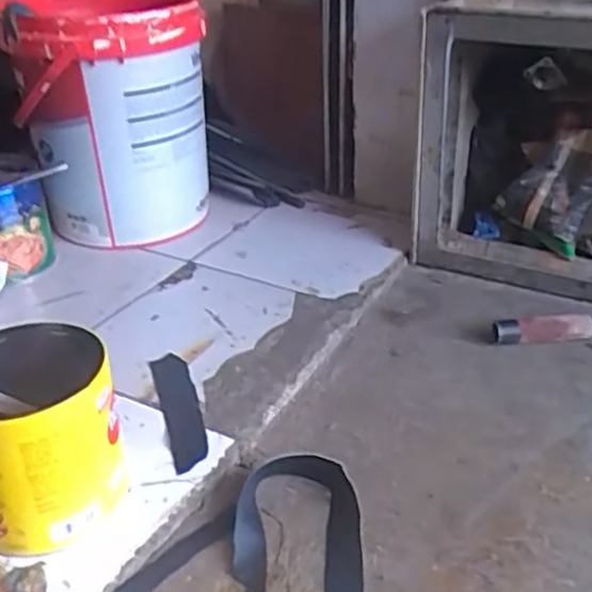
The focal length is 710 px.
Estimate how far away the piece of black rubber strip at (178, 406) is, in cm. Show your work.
Endpoints: (165, 354), (194, 466)
Physical span: about 13.4 cm
Apparent span = sqrt((194 - 165)^2 + (466 - 354)^2) = 116 px
Depth = focal length * physical span / apparent span = 710 * 13.4 / 116 = 82.0 cm
